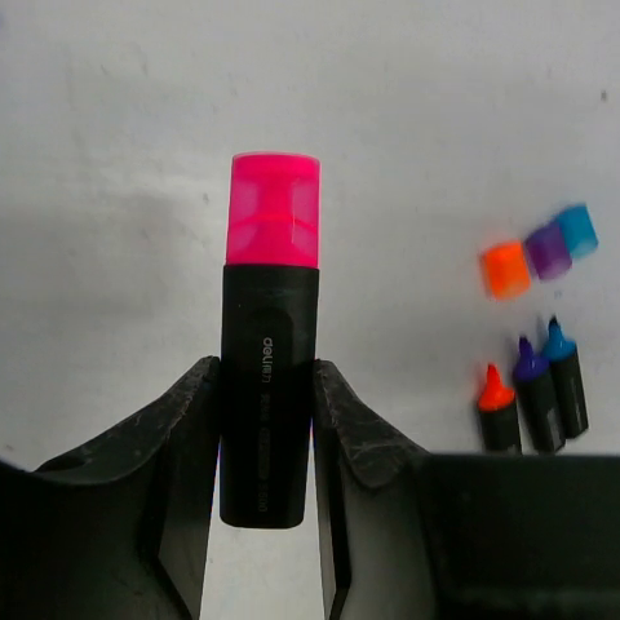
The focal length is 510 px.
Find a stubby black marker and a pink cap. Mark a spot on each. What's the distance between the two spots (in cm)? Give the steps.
Stubby black marker: pixel (271, 270), depth ≈ 13.9 cm
Pink cap: pixel (274, 193), depth ≈ 14.0 cm
Offset across the image ≈ 2.2 cm
Depth offset = 14.0 − 13.9 = 0.1 cm
Distance = √(offset across the image² + depth offset²) = √(2.2² + 0.1²) = 2.2 cm
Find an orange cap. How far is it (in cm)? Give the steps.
Position in the image: (506, 277)
Edges: (498, 244), (512, 296)
Size in the image = √((512 − 498)² + (296 − 244)²) = 54 px
Physical size ≈ 3.5 cm
Distance = focal length × physical size / size in the image = 510 × 3.5 / 54 = 33.1 cm
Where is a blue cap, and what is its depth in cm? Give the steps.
Position in the image: (575, 222)
Edges: (568, 207), (588, 253)
Size in the image = √((588 − 568)² + (253 − 207)²) = 50 px
Physical size ≈ 3.4 cm
Distance = focal length × physical size / size in the image = 510 × 3.4 / 50 = 34.7 cm
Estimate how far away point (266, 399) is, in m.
0.136
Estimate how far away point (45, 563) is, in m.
0.030
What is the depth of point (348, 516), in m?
0.032
